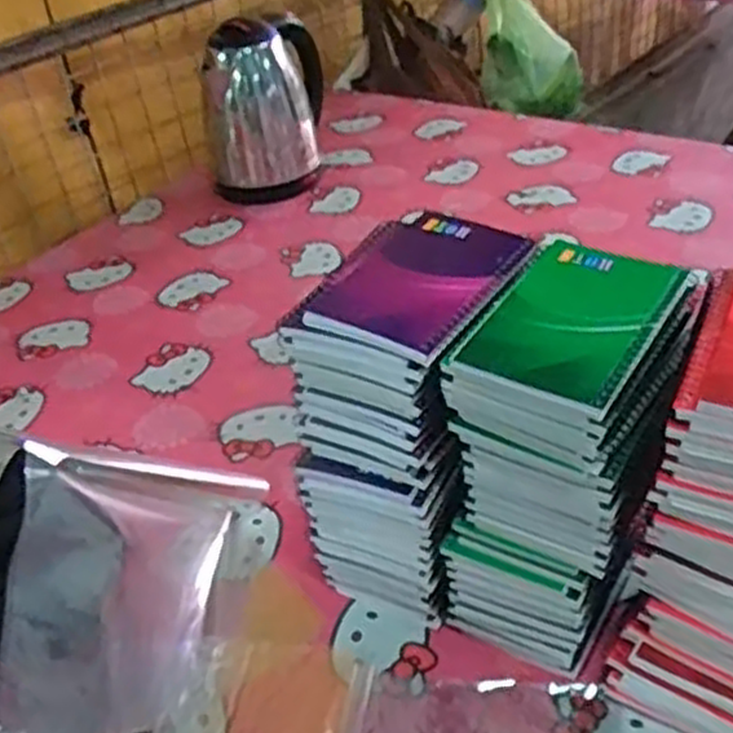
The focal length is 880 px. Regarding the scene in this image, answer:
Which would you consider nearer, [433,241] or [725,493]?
[725,493]

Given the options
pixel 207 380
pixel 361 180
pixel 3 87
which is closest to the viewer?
pixel 207 380

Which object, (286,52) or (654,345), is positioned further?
(286,52)

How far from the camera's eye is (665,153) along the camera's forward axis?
1.193 m

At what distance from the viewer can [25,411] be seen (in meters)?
0.877

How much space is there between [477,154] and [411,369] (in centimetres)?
84.3

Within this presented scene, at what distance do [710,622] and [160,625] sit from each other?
0.350 meters

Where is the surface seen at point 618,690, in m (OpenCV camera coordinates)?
(0.155, 0.200, 0.547)

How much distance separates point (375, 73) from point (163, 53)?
0.378 m

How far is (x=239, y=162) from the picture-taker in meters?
1.206

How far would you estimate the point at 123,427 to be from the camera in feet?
2.758

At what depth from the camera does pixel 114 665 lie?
1.759ft

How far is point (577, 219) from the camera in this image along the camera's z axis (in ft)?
3.524

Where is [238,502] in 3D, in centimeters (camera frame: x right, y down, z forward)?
(-10.2, 10.8, 70.8)

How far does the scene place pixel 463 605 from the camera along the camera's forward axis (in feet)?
1.909

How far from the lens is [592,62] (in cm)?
238.4

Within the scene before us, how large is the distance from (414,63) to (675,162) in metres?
0.570

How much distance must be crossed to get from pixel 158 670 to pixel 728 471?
37.1 centimetres

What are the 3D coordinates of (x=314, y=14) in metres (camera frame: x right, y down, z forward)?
(-0.089, -0.604, 1.510)

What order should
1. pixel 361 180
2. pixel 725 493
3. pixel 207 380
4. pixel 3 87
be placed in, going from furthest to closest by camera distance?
1. pixel 361 180
2. pixel 3 87
3. pixel 207 380
4. pixel 725 493

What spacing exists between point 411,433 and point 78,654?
0.232 metres

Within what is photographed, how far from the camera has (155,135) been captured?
1.326 m

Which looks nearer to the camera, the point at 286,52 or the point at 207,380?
the point at 207,380
